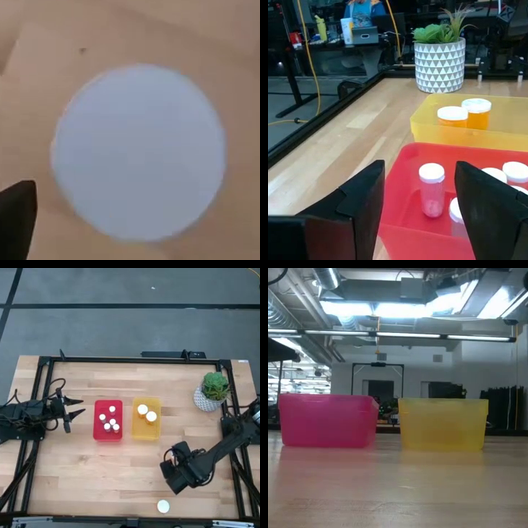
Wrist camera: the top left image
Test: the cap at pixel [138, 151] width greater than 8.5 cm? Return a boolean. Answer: False
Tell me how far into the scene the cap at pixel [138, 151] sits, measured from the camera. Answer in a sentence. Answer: From the viewpoint of this photo, the cap at pixel [138, 151] is 9.0 cm away.
